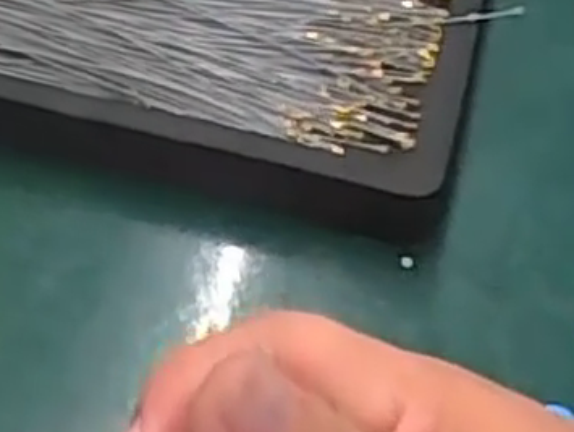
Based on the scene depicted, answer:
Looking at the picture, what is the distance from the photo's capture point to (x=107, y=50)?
340 millimetres

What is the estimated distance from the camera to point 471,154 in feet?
1.114

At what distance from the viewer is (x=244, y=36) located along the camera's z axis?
1.142ft

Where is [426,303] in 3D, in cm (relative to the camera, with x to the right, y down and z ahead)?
(3.8, 2.4, 31.6)

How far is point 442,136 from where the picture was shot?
339 mm

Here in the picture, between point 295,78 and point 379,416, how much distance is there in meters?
0.171

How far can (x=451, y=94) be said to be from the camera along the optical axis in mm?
348

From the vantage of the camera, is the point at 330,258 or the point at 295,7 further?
the point at 295,7

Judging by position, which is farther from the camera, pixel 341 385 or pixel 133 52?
pixel 133 52

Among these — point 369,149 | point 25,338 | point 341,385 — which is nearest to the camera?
point 341,385

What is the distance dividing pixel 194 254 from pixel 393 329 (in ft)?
0.194

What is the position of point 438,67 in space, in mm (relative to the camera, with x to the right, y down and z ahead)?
(48, -47, 352)

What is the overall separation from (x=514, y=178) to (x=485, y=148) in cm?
1.3

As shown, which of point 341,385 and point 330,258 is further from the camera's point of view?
point 330,258

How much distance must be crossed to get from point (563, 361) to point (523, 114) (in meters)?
0.084

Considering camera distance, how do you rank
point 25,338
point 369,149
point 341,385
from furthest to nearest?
point 369,149
point 25,338
point 341,385

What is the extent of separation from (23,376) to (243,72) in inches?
4.52

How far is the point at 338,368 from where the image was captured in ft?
0.639

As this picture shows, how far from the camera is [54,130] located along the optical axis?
32.3cm

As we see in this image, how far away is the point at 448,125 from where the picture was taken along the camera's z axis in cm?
34.1

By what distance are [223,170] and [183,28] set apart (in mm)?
57

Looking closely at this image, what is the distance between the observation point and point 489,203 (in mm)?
331

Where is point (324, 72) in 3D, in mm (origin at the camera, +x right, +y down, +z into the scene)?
(12, -45, 344)
